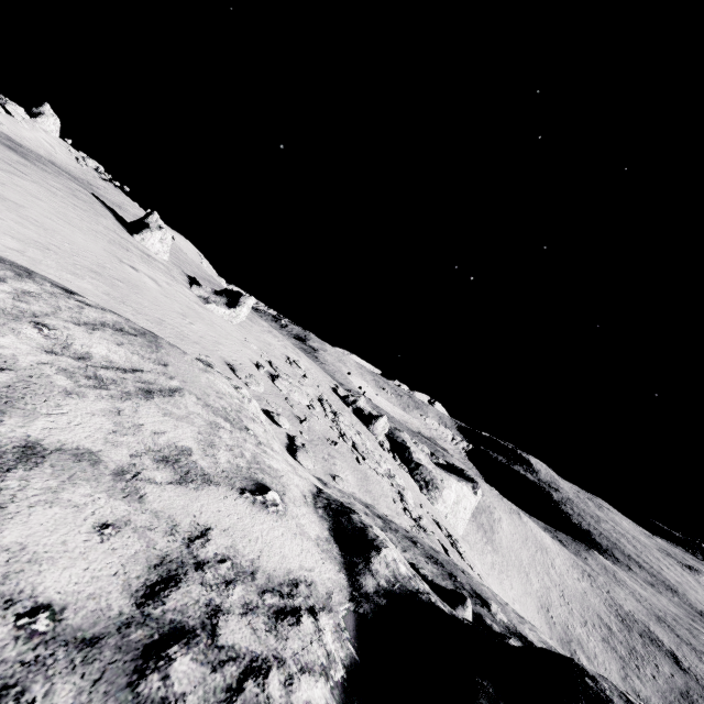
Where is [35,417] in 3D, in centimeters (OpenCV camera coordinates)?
(-448, 93, 498)

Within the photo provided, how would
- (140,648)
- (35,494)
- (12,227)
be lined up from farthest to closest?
1. (12,227)
2. (35,494)
3. (140,648)

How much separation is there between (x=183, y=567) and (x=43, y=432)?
8.91 ft

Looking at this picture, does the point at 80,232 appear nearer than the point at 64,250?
No

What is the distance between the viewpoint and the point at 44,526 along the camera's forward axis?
3.81m

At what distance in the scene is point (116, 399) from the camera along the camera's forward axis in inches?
255

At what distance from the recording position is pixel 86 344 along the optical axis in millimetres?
7508

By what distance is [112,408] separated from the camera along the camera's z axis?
244 inches

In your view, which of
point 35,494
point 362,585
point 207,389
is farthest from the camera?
point 207,389

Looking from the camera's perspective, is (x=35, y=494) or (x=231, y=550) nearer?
(x=35, y=494)

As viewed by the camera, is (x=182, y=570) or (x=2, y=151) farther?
(x=2, y=151)

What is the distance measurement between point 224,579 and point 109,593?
131 cm

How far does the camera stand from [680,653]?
2891 inches

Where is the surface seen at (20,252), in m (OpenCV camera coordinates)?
(-9.69, -2.91, 10.28)

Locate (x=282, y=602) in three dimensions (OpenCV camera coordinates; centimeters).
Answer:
(-93, 334, 470)

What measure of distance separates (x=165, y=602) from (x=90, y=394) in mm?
3980

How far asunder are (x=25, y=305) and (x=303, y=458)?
32.2ft

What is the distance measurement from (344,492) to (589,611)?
8319cm

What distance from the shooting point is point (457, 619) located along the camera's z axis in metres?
7.05

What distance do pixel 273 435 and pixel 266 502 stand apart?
7159mm

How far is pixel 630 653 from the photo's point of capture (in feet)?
206

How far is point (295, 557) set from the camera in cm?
575

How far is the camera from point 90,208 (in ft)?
65.7
